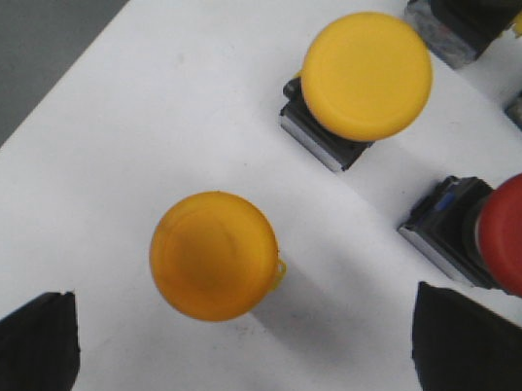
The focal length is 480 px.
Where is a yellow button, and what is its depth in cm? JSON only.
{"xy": [367, 67], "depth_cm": 13.9}
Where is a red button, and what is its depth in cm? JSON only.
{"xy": [517, 219], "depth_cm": 13.7}
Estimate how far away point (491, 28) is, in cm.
18.0
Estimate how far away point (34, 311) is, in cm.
8.6
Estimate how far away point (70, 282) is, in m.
0.213
